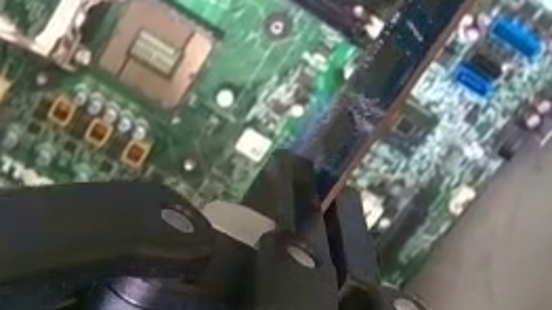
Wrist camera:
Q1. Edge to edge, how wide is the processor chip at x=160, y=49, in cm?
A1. I'd say 4.0 centimetres.

